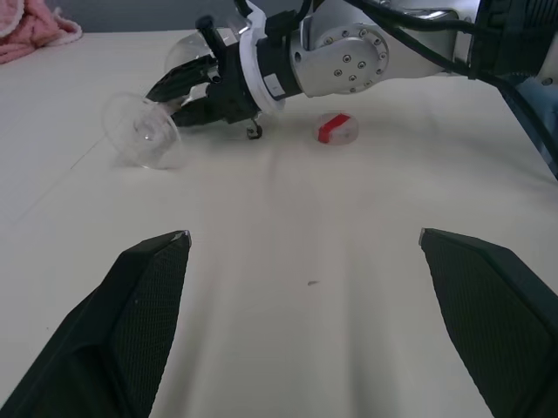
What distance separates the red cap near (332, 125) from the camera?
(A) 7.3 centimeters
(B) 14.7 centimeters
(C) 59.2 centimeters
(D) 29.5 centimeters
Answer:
(D) 29.5 centimeters
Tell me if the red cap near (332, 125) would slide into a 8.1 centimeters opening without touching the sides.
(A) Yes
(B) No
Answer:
(A) Yes
